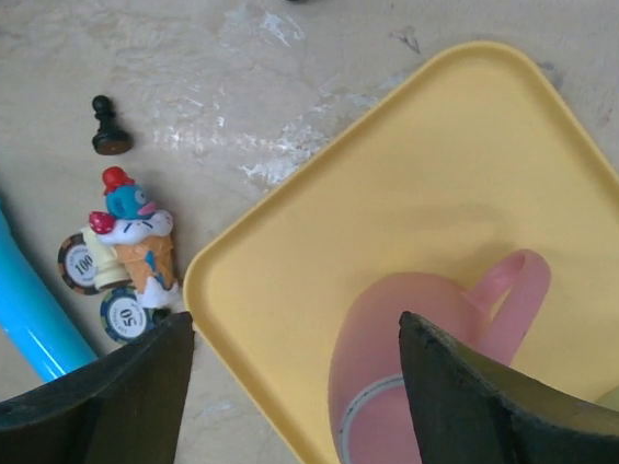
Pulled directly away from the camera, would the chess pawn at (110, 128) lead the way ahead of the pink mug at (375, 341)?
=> yes
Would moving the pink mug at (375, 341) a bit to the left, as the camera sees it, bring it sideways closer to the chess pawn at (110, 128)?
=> yes
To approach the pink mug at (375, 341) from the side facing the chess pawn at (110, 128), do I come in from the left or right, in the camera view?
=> left
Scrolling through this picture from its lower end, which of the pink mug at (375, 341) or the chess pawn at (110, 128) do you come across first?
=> the pink mug
